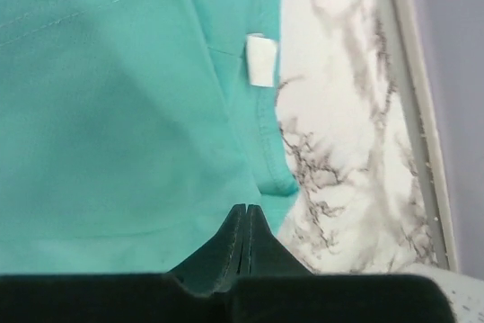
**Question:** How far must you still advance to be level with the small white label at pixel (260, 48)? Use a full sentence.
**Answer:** The approach depth from the fingertips to the small white label at pixel (260, 48) is about 8.9 centimeters.

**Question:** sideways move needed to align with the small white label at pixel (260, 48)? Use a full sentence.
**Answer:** Compared with the fingertips, the small white label at pixel (260, 48) sits off to the side by 0.6 centimeters to the right.

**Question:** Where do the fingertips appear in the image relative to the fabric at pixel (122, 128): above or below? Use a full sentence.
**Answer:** The fingertips appear below the fabric at pixel (122, 128) in the image.

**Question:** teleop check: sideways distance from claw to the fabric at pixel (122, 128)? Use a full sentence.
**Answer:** With respect to the gripper tips, the lateral displacement of the fabric at pixel (122, 128) is 6.3 centimeters to the left.

